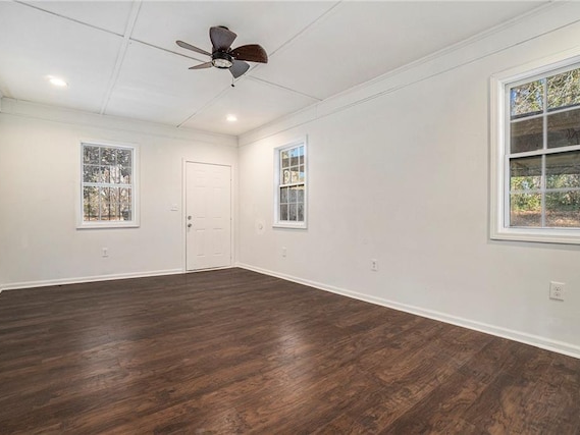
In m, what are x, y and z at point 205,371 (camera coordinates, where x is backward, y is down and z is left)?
(-2.10, 1.06, 0.58)

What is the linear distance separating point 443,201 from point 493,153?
1.98ft

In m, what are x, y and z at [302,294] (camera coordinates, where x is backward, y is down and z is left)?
(-4.06, 1.03, -0.16)

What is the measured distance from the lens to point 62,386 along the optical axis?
6.31 feet

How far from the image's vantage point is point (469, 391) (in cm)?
185

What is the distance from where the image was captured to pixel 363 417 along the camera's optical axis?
5.32ft

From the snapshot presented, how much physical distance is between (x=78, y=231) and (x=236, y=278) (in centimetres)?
256

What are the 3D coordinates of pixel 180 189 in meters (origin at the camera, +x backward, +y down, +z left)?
(-5.68, -0.51, 2.01)

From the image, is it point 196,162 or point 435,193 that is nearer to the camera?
point 435,193

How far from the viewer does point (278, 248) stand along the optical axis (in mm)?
5289

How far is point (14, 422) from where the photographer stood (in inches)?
63.0

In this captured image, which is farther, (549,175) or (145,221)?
(145,221)

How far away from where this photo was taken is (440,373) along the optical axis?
2.04 metres

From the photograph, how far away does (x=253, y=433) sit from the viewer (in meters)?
1.51

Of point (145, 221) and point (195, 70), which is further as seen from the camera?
point (145, 221)

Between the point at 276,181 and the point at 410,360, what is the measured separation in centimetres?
377

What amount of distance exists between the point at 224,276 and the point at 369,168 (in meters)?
3.09

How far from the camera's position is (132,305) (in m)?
3.64

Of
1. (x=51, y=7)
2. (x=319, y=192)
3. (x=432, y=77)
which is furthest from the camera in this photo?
(x=319, y=192)

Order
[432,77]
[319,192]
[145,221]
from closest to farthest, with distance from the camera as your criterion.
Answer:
1. [432,77]
2. [319,192]
3. [145,221]

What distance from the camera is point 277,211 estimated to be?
17.8ft

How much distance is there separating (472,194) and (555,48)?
1.25 meters

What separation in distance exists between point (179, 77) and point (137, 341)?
289 centimetres
